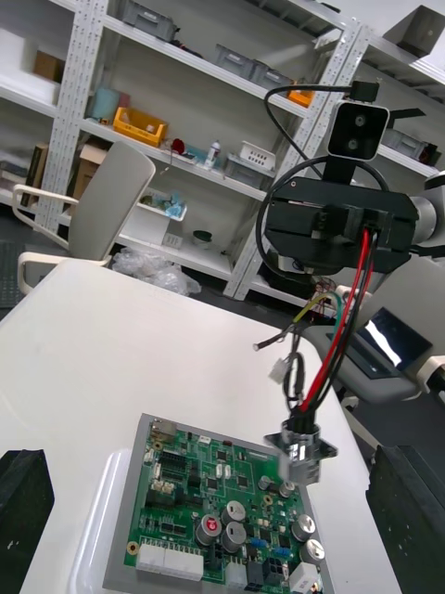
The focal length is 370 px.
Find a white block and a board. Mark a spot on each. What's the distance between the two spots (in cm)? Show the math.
White block: pixel (301, 578), depth ≈ 28.4 cm
Board: pixel (176, 481), depth ≈ 33.8 cm
Offset in the image plane ≈ 11.6 cm
Depth offset = 33.8 - 28.4 = 5.4 cm
Straight-line distance = sqrt(offset in the image plane^2 + depth offset^2) = sqrt(11.6^2 + 5.4^2) = 12.8 cm
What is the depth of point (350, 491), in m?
0.62
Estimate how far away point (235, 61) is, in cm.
229.9
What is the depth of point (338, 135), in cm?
30.3
